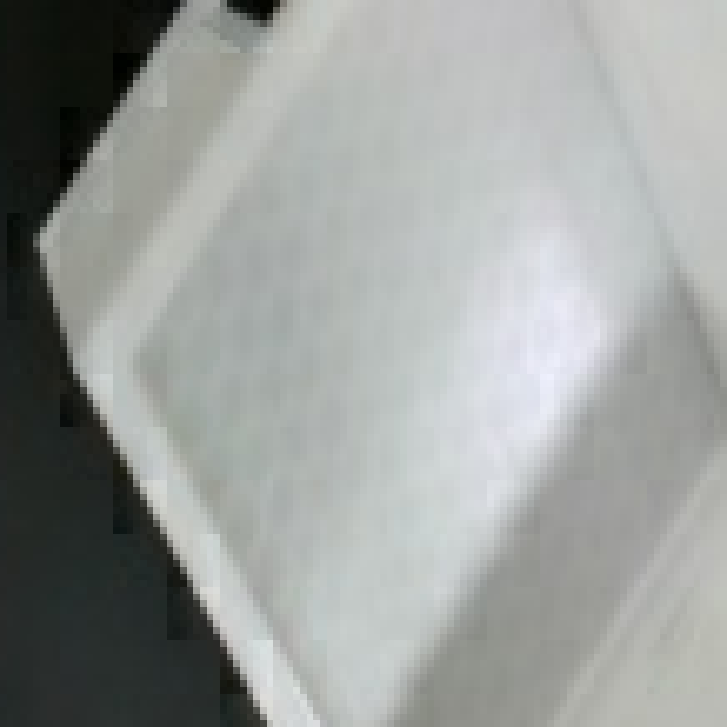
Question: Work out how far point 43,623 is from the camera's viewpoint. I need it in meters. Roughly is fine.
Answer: 0.16

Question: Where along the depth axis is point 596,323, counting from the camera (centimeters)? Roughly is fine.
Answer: 19

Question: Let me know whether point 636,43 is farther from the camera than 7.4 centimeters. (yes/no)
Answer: yes

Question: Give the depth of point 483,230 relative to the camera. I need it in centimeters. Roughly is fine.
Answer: 18

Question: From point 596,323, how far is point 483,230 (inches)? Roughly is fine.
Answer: 1

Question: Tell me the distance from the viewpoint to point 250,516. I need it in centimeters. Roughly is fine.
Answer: 17

